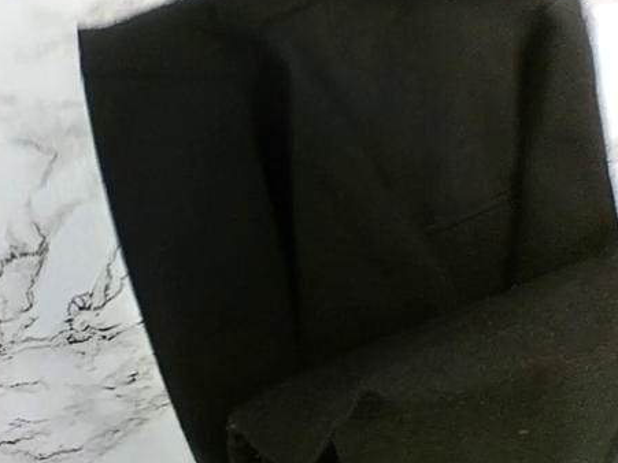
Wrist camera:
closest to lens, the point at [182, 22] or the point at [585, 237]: point at [182, 22]
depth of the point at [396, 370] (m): 0.137
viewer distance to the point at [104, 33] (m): 0.136
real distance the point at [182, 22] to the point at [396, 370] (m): 0.132
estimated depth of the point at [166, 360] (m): 0.142
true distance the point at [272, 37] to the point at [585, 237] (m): 0.181
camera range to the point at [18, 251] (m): 0.125
